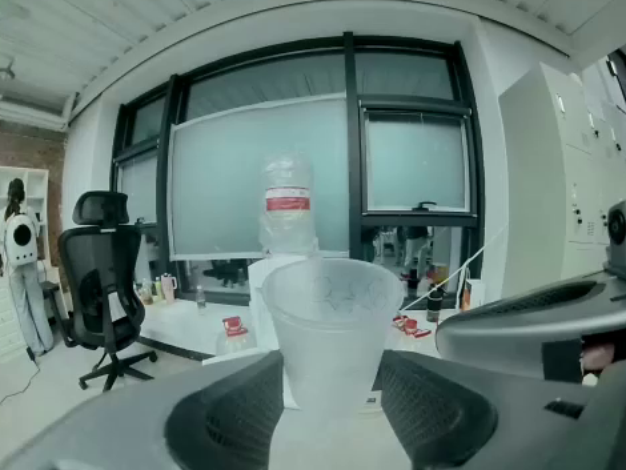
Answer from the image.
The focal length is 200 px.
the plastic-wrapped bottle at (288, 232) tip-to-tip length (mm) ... 434
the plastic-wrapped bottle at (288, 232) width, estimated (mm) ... 199
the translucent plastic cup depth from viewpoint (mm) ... 116
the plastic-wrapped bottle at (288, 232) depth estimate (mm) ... 856
